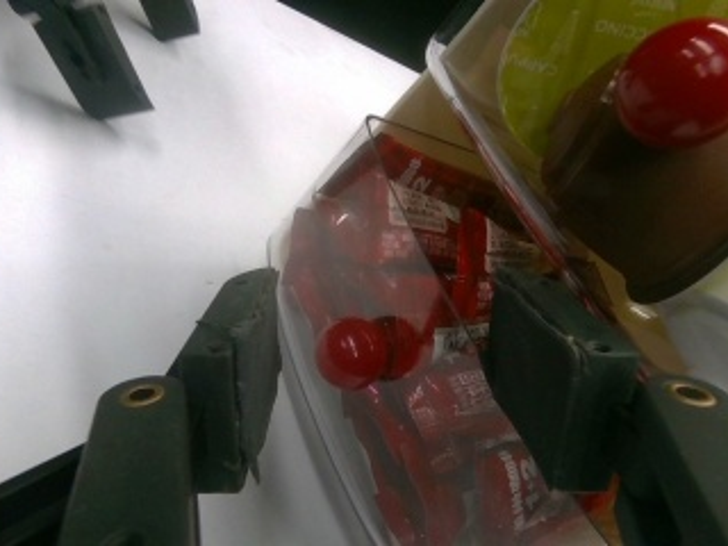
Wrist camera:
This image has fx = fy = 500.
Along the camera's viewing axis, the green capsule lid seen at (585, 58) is 11 cm out.
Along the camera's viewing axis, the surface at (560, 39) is 11 cm out.
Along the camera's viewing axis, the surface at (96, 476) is 5 cm out.
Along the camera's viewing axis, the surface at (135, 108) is 18 cm out.
